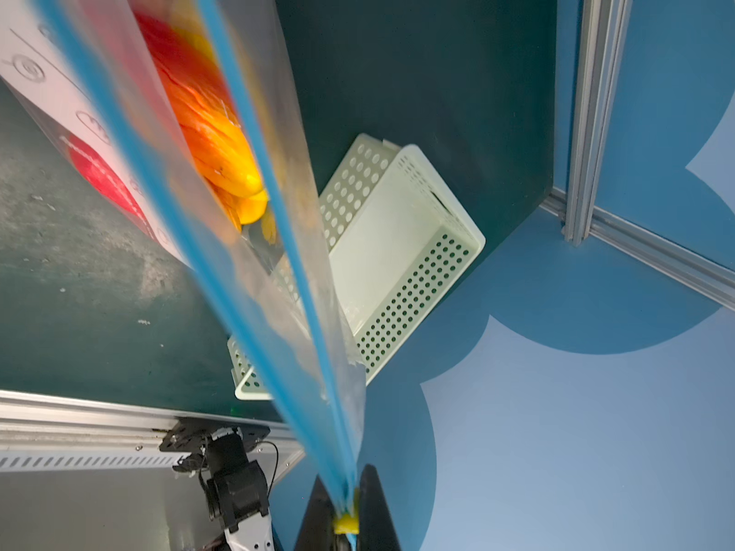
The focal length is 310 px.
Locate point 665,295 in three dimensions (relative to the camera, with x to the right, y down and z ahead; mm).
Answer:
(485, 32, 549)

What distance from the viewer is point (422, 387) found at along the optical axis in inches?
26.20

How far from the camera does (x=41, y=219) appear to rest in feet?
0.765

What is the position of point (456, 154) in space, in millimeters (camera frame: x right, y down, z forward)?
(122, -155, 457)

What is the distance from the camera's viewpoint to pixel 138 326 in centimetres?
33.0

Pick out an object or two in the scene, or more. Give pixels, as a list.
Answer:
- blue zipper [285, 229]

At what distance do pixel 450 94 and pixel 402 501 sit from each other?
0.673m

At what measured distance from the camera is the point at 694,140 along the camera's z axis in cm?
41.8

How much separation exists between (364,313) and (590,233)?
1.477ft

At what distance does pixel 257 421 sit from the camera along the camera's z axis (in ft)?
1.872

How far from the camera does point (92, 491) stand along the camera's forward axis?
1.413 ft

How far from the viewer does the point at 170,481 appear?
0.528 metres

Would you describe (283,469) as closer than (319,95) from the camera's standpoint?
No

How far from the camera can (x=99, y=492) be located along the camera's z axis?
1.449 feet

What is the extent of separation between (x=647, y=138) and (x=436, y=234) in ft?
0.939

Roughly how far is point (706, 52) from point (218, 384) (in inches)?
26.75

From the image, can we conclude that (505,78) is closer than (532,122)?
Yes

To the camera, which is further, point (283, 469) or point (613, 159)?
point (283, 469)
